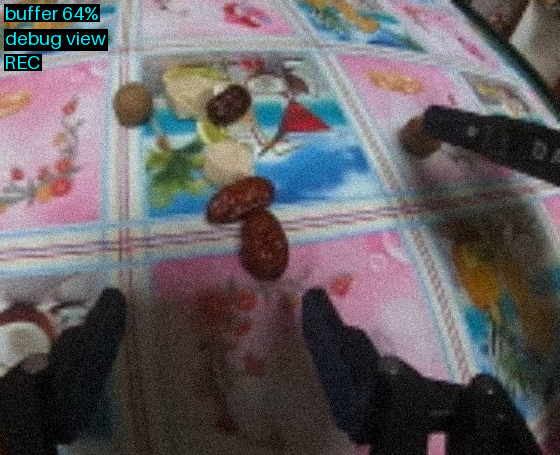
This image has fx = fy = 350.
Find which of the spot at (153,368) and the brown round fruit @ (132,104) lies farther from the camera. The brown round fruit @ (132,104).
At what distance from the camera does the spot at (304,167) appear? Approximately 18.5cm.
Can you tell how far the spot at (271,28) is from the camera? Approximately 25.2cm.
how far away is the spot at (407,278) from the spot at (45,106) Approximately 22.3cm.
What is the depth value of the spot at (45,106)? Approximately 16.7cm.
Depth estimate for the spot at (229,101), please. Approximately 17.7cm.
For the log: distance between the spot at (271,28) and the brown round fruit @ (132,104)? Approximately 15.0cm.
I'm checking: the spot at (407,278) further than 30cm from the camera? No.
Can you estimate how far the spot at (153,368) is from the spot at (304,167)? Approximately 12.2cm.
